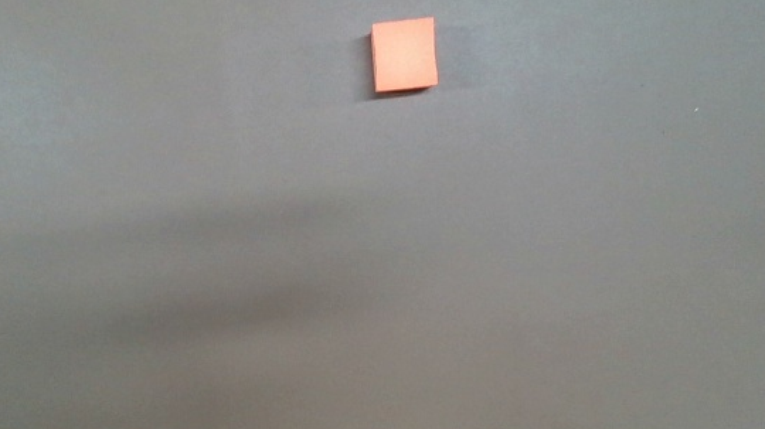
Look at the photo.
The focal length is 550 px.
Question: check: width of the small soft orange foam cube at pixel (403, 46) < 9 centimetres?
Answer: Yes.

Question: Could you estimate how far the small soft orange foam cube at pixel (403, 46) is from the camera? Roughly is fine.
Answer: 53 centimetres.

